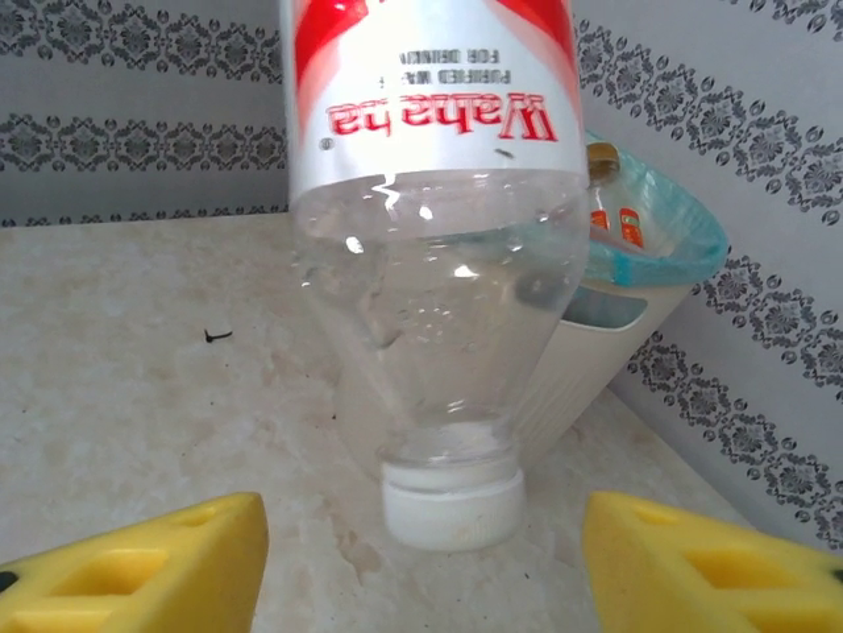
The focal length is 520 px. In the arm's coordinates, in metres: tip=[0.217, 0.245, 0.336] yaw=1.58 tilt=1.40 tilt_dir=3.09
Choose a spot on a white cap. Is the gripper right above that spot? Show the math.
White cap: pixel (464, 508)
Spot straight below the gripper: (415, 535)
Gap right in the image ≈ 0.008 m
Gap up in the image ≈ 0.004 m
Image right, in the arm's axes = (cos(yaw), sin(yaw)) = (cos(1.58), sin(1.58)) = (-0.009, 1.000)
Image up, in the arm's axes = (-sin(yaw), cos(yaw)) = (-1.000, -0.009)
Move = gap right × image right + gap up × image up = 0.008 × (-0.009, 1.000) + 0.004 × (-1.000, -0.009) = (-0.004, 0.008) m
New position = tip + move = (0.217, 0.245) + (-0.004, 0.008) = (0.213, 0.253) m
Distance to move = √((-0.004)² + 0.008²) = 0.009 m
Lined up (within 0.02 m)? 0.009 < 0.02, so yes
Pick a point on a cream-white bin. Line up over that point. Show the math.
Cream-white bin: pixel (584, 356)
Spot straight below the gripper: (415, 535)
Gap right in the image ≈ 0.146 m
Gap up in the image ≈ 0.210 m
Image right, in the arm's axes = (cos(yaw), sin(yaw)) = (cos(1.58), sin(1.58)) = (-0.009, 1.000)
Image up, in the arm's axes = (-sin(yaw), cos(yaw)) = (-1.000, -0.009)
Move = gap right × image right + gap up × image up = 0.146 × (-0.009, 1.000) + 0.210 × (-1.000, -0.009) = (-0.211, 0.144) m
New position = tip + move = (0.217, 0.245) + (-0.211, 0.144) = (0.006, 0.389) m
Distance to move = √((-0.211)² + 0.144²) = 0.255 m
Lined up already (within 0.02 m)? 0.255 ≥ 0.02, so no
